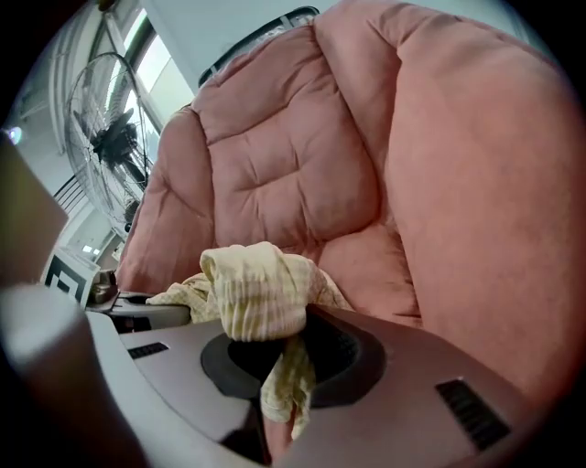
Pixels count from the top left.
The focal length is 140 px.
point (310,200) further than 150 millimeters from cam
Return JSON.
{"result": true}
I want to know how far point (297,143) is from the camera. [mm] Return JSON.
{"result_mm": 221}
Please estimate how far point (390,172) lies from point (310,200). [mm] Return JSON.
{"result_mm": 125}
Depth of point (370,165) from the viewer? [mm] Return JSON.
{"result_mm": 169}
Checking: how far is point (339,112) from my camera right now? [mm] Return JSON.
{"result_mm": 172}
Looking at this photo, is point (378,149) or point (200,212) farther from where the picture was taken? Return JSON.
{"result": "point (200,212)"}
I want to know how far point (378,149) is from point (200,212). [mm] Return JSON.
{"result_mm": 378}
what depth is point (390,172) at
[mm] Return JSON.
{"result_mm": 133}
